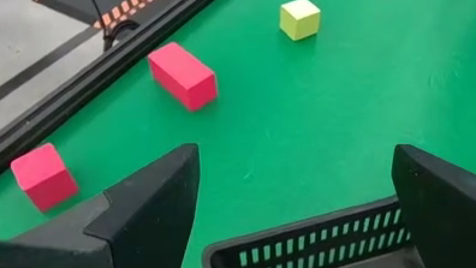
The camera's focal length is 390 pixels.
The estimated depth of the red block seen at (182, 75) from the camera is 34.0 centimeters.
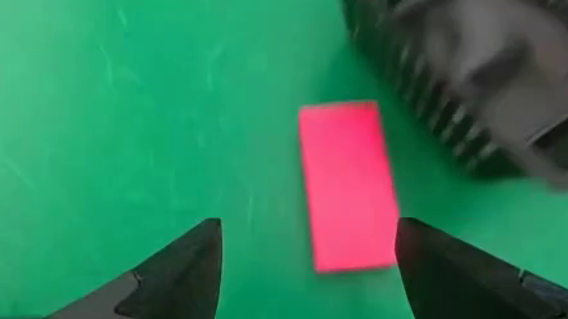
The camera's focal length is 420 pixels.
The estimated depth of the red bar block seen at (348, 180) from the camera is 14.9 centimeters.
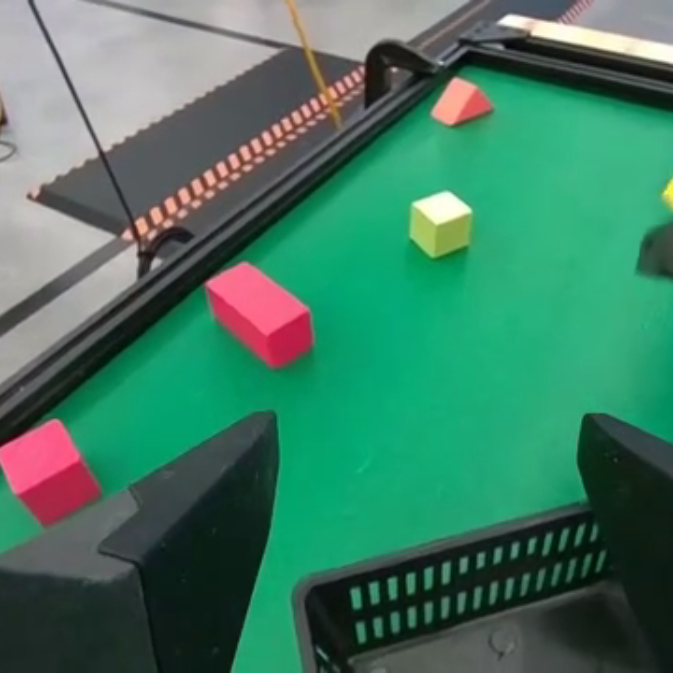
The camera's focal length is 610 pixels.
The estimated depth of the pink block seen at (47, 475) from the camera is 27.0 centimeters.
